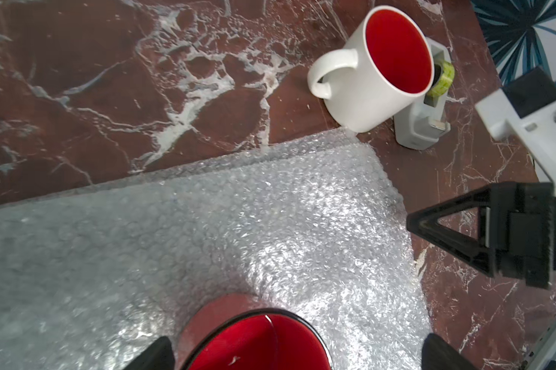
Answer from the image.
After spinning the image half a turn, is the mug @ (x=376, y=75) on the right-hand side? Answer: No.
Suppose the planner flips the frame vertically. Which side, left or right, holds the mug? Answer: Right.
